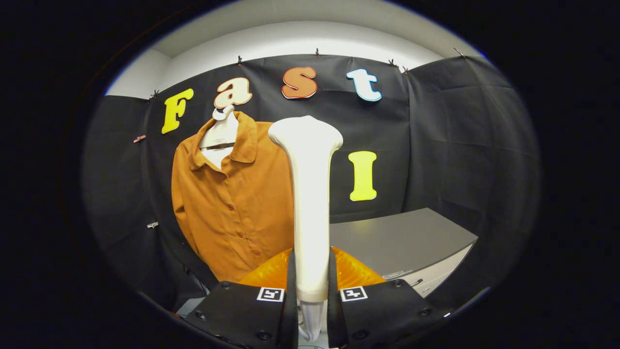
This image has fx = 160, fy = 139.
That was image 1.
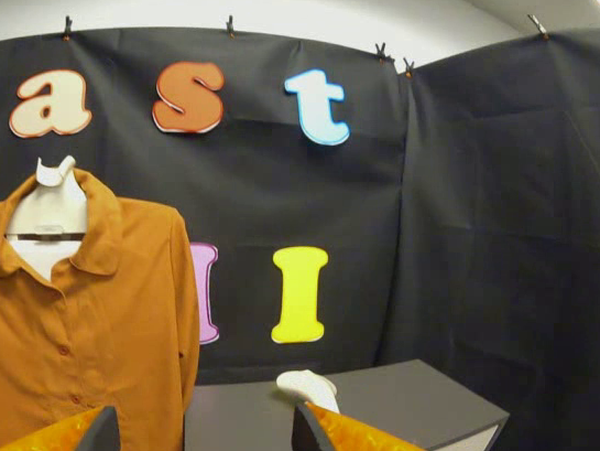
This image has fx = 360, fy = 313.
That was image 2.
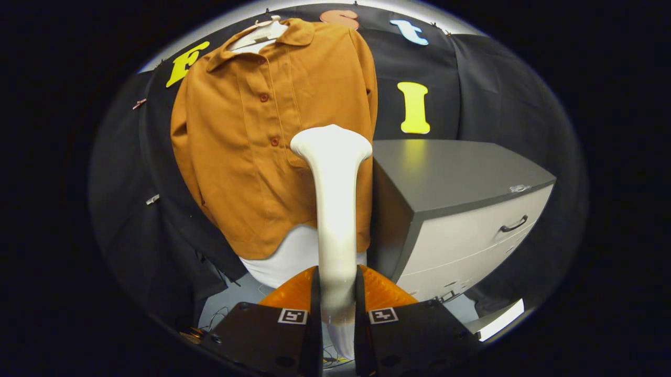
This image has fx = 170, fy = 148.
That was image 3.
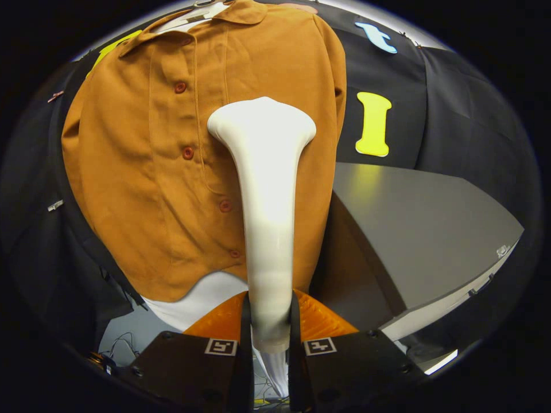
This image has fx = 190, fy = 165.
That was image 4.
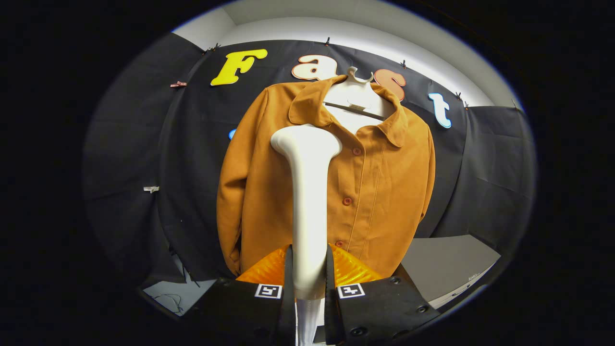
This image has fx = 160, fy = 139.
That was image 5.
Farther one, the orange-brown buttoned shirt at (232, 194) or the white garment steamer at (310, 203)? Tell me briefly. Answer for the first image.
The more distant is the orange-brown buttoned shirt.
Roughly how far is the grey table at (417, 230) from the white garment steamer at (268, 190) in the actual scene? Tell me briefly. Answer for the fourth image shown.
Best guess: 14.6 cm.
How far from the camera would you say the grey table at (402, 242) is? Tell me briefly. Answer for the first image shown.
Its depth is about 36.3 cm.
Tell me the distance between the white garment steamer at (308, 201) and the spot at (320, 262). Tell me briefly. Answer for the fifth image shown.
They're about 5.9 cm apart.
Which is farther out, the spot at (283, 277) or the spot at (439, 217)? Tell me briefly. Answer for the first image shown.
The spot at (439, 217), I'd say.
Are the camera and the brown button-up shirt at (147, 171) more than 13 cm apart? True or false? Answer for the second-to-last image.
True.
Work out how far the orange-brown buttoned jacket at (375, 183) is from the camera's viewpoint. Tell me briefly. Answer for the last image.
Roughly 26.2 cm from the viewpoint.
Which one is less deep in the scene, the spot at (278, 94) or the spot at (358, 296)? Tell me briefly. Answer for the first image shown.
The spot at (358, 296) is the nearer one.
